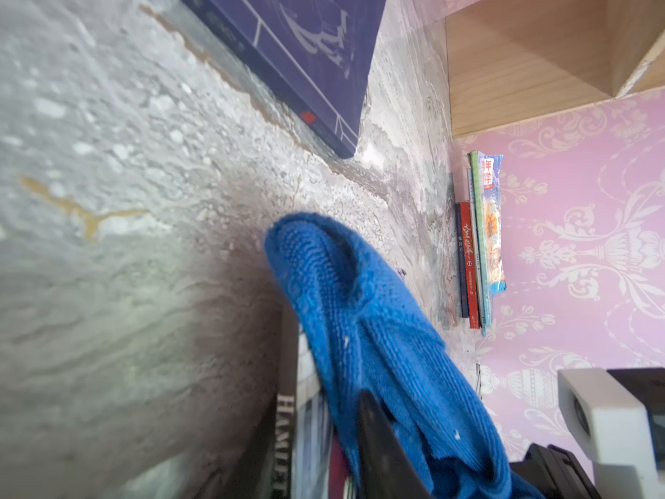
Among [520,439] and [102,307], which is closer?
[102,307]

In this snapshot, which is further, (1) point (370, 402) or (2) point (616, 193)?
(2) point (616, 193)

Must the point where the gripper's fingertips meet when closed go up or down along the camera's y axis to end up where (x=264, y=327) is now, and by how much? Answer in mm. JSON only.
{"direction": "up", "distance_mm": 24}

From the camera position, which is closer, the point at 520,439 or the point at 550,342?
the point at 550,342

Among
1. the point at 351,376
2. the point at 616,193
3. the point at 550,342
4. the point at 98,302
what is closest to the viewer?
the point at 98,302

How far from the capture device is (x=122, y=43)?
2.41 inches

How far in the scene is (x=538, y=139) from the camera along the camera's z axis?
0.601 m

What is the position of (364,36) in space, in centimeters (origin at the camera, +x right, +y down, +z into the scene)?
(1.6, -10.2, 14.2)

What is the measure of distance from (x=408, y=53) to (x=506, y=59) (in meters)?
0.286

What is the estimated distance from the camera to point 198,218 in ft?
0.248

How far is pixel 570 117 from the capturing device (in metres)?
0.571

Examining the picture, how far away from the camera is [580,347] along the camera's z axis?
0.591 meters

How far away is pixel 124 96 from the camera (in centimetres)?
6.1

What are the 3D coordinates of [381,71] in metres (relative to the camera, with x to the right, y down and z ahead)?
(0.035, -0.122, 0.205)

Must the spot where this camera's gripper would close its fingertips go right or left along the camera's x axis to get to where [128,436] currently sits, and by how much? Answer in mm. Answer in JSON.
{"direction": "left", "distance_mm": 41}

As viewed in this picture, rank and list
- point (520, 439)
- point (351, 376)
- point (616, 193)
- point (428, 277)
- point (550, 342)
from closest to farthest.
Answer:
point (351, 376), point (428, 277), point (616, 193), point (550, 342), point (520, 439)

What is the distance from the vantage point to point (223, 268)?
8.2 centimetres

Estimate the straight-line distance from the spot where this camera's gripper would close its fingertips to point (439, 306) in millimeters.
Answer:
275

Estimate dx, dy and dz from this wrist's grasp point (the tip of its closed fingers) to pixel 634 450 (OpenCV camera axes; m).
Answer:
(0.138, 0.035, 0.034)

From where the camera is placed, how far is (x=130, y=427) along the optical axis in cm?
6.0

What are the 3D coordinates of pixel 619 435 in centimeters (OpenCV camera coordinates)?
(12.9, 7.8, 13.1)

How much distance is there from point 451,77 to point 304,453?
1.873 feet

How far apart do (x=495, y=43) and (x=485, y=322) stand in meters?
0.421

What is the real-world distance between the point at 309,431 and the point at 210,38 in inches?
4.26

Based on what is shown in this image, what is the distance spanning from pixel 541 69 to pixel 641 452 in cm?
48.1

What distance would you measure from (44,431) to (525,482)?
0.734ft

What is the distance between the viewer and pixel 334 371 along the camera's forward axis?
81 millimetres
